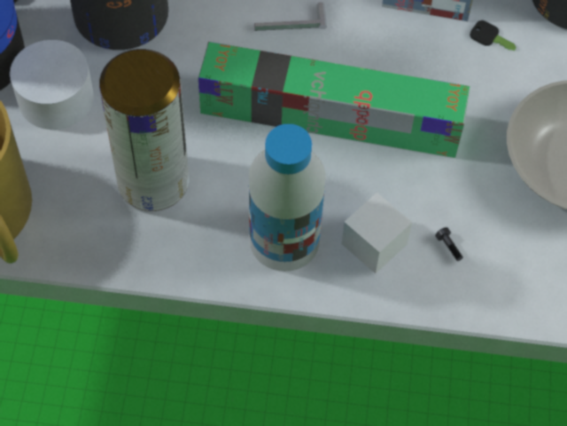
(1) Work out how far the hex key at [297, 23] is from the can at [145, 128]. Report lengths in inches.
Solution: about 8.9 inches
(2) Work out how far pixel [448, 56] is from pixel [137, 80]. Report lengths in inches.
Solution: about 11.4 inches
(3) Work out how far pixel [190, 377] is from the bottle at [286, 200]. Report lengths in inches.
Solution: about 36.1 inches
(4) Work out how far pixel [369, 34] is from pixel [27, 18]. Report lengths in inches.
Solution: about 10.8 inches
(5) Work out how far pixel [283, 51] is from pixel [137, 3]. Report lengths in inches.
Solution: about 4.9 inches
